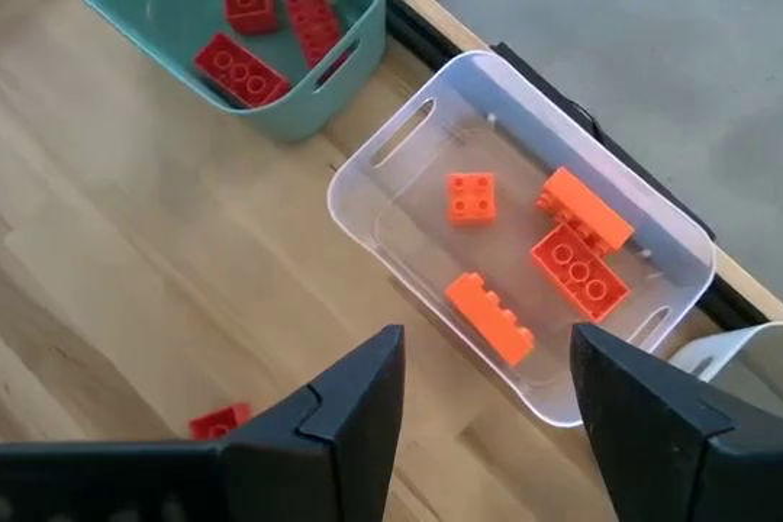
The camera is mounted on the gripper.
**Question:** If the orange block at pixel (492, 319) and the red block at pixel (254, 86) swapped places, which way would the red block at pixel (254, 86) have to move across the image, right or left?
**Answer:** right

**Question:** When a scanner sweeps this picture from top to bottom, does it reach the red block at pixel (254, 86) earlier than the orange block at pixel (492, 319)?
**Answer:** yes

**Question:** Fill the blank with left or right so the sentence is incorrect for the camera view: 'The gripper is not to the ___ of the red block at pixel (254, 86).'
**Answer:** right

